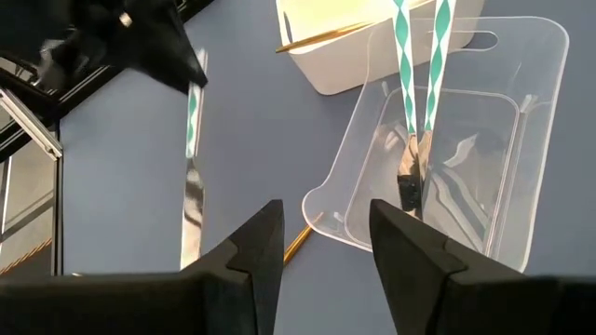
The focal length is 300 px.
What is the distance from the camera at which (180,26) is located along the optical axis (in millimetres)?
242

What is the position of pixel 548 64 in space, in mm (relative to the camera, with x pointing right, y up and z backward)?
(182, 75, -217)

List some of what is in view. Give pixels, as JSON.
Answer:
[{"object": "clear tub", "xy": [438, 140]}]

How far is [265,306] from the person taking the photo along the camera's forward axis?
7.5cm

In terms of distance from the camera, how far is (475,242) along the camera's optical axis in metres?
0.239

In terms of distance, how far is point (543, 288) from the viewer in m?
0.039

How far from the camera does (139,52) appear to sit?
0.764ft

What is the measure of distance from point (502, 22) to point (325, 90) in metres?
0.173

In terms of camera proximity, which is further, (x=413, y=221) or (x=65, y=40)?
(x=65, y=40)

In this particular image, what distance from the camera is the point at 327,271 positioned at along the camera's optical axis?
276mm

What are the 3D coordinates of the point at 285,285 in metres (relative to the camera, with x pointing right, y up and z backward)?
(-0.011, -0.112, -0.286)

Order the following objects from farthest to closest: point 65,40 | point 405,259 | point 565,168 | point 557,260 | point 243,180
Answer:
point 243,180 → point 565,168 → point 557,260 → point 65,40 → point 405,259

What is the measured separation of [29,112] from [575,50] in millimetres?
765

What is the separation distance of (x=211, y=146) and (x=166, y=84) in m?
0.147

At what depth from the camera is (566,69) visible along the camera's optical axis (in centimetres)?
26.5

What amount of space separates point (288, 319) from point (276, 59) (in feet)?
1.065

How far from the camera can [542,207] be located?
23.2cm

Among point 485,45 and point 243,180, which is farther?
point 243,180
